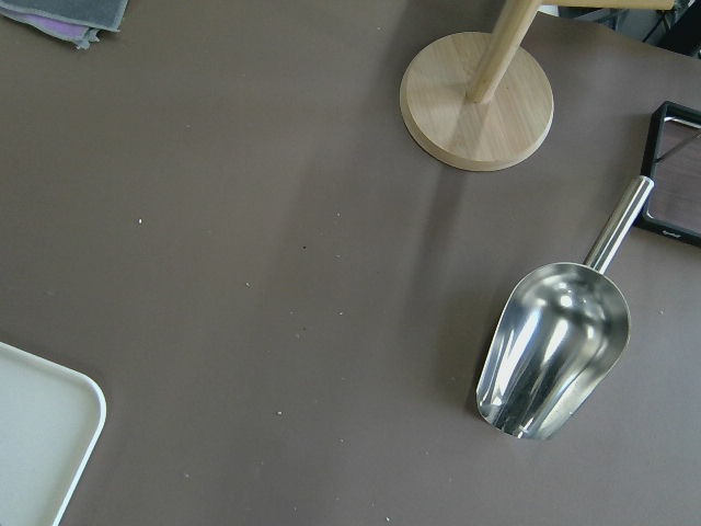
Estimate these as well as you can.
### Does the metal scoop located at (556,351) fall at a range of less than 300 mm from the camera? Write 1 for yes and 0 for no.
0

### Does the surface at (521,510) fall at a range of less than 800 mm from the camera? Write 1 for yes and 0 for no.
1

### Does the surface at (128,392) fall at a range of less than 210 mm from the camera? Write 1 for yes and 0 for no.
0

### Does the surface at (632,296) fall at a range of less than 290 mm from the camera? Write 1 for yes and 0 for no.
0

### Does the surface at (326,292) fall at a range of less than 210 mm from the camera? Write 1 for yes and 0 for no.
0

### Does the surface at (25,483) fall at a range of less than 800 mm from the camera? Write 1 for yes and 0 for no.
1

